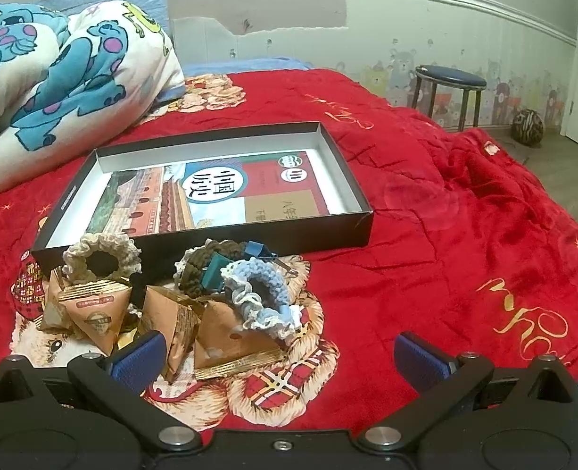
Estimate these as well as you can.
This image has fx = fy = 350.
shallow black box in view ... Yes.
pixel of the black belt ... Black belt not found.
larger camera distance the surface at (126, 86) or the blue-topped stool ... blue-topped stool
